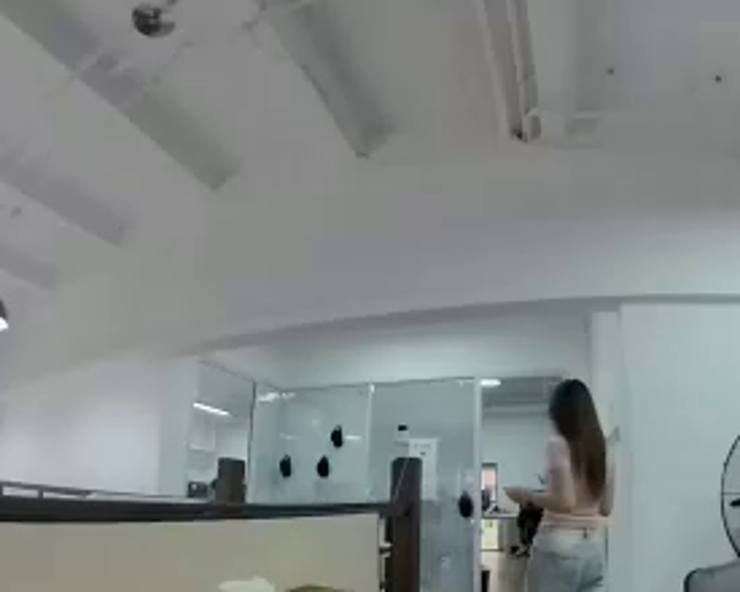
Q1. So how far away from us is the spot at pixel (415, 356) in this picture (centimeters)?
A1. That's 435.2 centimeters.

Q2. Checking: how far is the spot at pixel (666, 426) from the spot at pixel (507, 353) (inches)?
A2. 94.2 inches

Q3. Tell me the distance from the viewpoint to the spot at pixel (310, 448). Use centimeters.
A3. It's 460.9 centimeters away.

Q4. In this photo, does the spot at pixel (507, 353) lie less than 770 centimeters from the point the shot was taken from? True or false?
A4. True.

